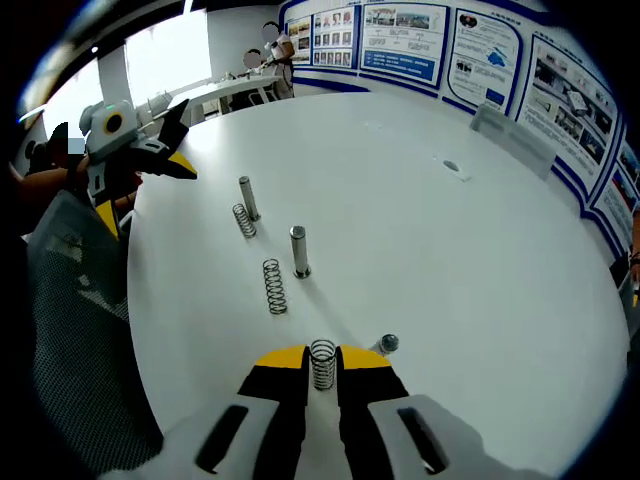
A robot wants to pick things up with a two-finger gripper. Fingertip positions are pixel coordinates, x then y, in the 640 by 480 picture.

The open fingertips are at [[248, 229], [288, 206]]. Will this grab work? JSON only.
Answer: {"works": false, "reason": "misses"}

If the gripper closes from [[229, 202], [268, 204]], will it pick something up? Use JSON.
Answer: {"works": true}

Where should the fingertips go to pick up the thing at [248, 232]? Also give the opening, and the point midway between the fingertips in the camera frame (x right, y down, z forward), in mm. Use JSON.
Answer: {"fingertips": [[235, 202], [258, 205]], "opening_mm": 31, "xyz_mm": [-87, -50, 224]}

